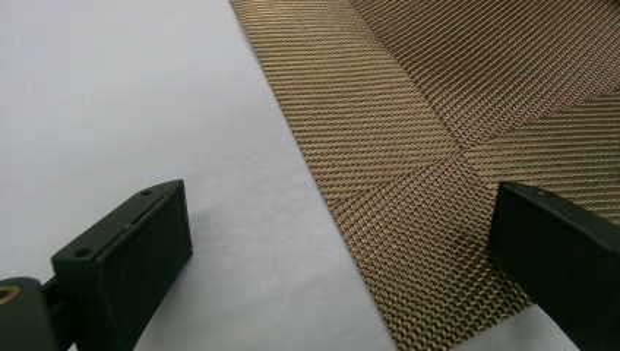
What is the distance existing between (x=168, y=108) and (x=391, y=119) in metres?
0.084

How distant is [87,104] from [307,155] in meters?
0.088

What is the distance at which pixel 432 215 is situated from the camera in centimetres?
10.2

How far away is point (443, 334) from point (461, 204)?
40mm

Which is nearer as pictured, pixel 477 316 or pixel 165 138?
pixel 477 316

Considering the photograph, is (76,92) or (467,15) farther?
(467,15)

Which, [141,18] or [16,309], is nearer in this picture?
[16,309]

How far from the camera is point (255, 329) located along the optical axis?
0.285ft

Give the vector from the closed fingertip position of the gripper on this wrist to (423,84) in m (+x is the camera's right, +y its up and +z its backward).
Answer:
(0.036, 0.044, -0.014)

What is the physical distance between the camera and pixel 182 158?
11.1 cm

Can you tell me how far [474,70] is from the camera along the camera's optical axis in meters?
0.130

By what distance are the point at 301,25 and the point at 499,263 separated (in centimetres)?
12.0

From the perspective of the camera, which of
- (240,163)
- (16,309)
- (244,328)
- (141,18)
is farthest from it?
(141,18)

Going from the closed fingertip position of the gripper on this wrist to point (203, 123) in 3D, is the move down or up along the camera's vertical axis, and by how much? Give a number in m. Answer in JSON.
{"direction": "up", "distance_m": 0.027}

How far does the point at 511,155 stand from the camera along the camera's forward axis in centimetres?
11.3

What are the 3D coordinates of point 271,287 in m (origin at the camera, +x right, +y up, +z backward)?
(-0.011, -0.032, -0.092)

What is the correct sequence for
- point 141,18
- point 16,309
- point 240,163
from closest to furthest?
point 16,309, point 240,163, point 141,18

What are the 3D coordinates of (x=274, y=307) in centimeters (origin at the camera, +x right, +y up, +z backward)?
(-1.0, -3.7, -8.9)

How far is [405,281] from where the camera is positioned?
0.093 meters

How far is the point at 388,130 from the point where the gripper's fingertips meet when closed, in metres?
0.031

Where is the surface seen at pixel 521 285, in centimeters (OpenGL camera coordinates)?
(5.1, -2.6, -7.5)

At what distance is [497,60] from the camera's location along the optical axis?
13.4 centimetres

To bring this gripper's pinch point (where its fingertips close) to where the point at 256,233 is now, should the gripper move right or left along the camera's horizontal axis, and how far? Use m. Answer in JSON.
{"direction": "left", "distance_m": 0.026}

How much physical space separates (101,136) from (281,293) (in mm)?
86

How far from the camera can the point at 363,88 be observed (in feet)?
0.410

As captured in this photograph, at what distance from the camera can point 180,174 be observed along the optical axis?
0.354 ft

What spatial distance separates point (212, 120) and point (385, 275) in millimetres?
81
